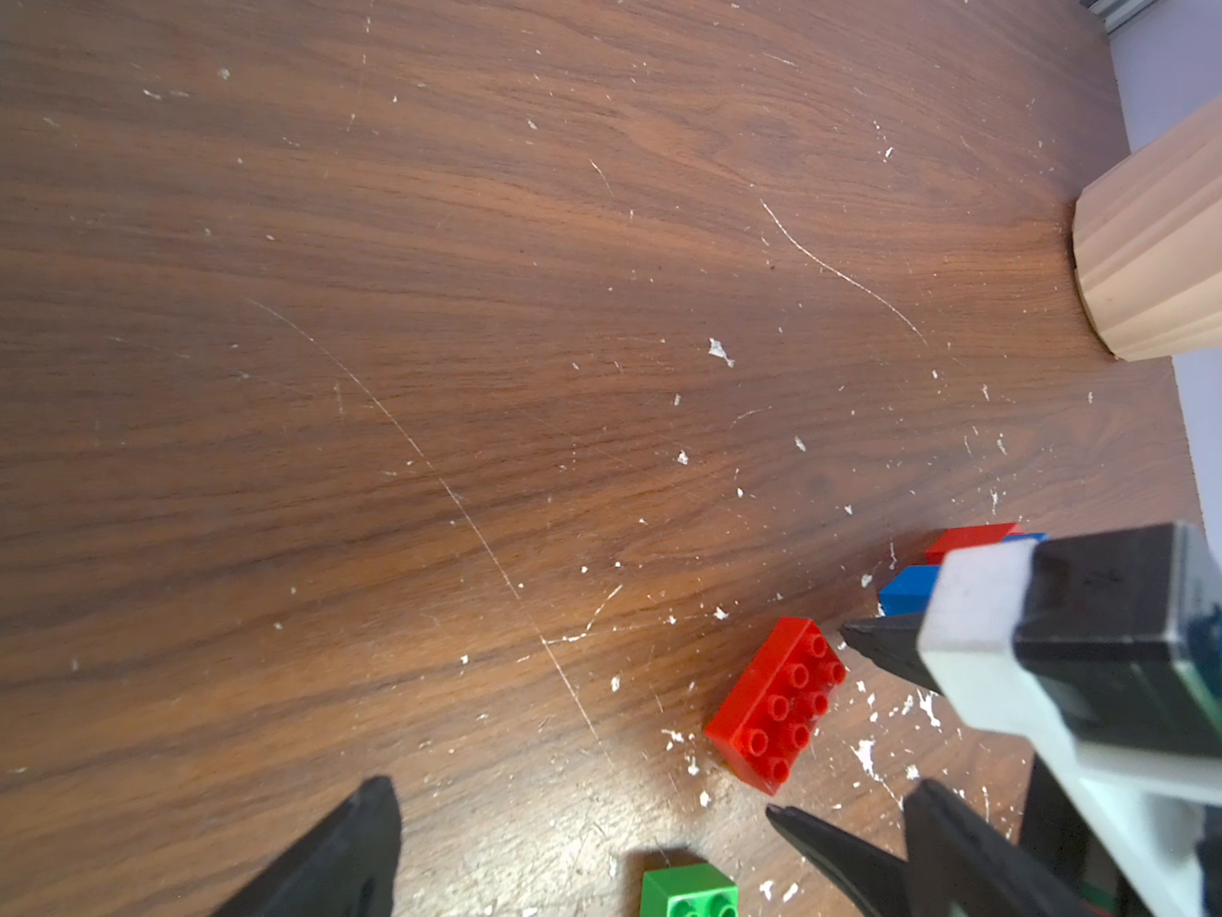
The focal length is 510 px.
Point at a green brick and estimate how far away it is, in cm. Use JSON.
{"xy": [688, 889], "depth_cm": 18.9}
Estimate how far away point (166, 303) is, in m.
0.146
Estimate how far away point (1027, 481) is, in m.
0.369
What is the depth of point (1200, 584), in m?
0.099
